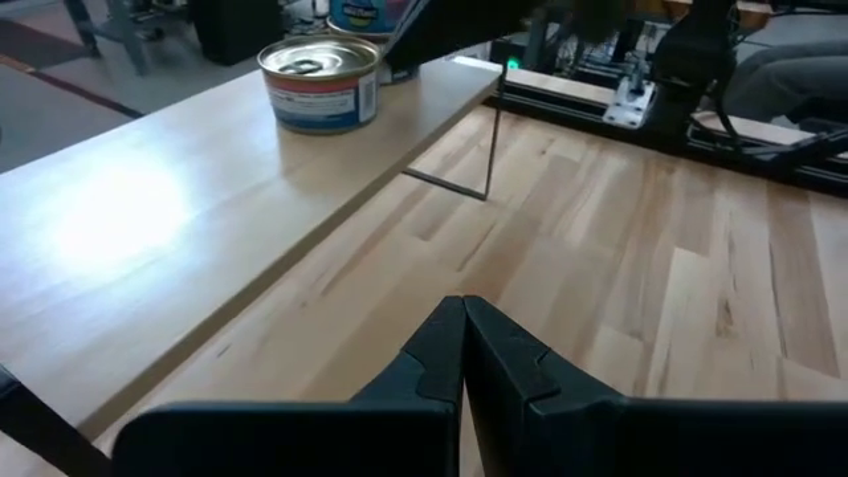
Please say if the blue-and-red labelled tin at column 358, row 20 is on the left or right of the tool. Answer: Left
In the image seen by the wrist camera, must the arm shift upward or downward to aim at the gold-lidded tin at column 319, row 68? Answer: Up
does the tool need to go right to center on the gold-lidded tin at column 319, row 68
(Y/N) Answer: N
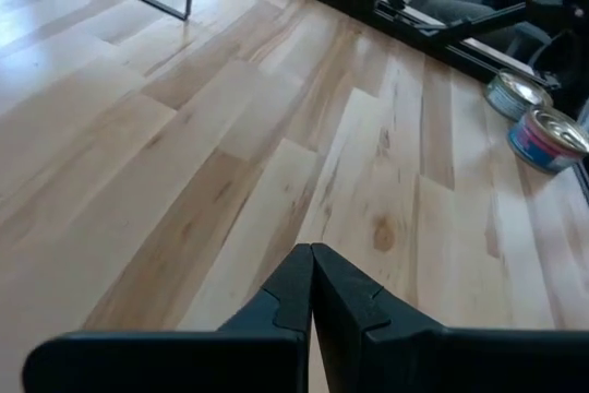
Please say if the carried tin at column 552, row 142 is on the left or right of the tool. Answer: Right
